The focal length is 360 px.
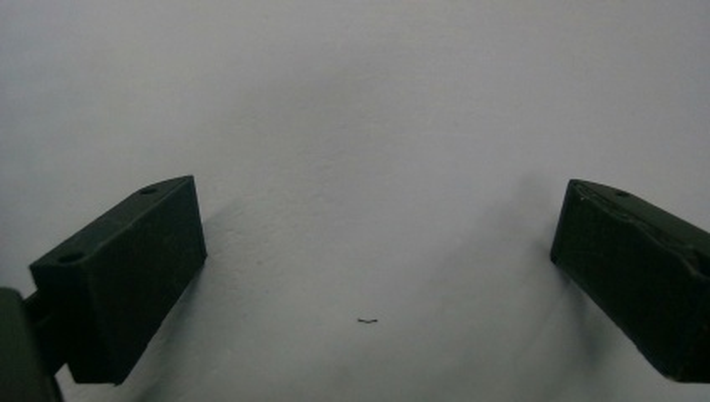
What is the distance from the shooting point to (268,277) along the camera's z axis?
0.309 feet

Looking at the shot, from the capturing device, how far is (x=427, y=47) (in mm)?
129

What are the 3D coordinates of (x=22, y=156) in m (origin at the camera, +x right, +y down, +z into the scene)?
(-0.099, -0.013, 0.107)

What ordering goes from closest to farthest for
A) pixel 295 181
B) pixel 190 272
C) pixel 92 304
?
pixel 92 304
pixel 190 272
pixel 295 181

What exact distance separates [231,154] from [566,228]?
91 millimetres

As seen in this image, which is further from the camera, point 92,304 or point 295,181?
point 295,181

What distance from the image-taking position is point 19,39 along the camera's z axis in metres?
0.125

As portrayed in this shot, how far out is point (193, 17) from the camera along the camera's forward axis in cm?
13.2

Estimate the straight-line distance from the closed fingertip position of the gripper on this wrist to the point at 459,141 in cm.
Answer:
3.0

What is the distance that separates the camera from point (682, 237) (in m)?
0.057

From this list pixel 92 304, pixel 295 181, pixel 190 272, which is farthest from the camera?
pixel 295 181

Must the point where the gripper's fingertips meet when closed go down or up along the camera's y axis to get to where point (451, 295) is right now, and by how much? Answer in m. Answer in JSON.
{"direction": "down", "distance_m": 0.022}

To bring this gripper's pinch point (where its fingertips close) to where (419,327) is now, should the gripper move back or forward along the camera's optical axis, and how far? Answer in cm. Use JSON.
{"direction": "back", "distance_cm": 2.2}

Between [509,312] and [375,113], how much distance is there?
7.0 centimetres

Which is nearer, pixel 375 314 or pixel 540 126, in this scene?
pixel 375 314

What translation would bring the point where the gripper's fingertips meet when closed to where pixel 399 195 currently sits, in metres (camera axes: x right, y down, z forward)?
(0.003, -0.004, -0.007)

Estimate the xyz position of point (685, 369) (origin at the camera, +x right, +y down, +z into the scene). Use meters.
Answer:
(0.051, 0.026, 0.055)

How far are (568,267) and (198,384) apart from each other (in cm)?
9.1

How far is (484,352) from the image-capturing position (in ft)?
0.287

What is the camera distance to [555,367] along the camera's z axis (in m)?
0.086

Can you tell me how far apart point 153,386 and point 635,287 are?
0.102m

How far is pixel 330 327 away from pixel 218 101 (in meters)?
0.079

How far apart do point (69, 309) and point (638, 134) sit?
0.153 m

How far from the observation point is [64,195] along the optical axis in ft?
0.336

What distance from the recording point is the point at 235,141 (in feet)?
0.364

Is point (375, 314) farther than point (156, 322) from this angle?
Yes

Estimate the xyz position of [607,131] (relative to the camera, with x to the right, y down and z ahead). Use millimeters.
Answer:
(81, -23, 116)
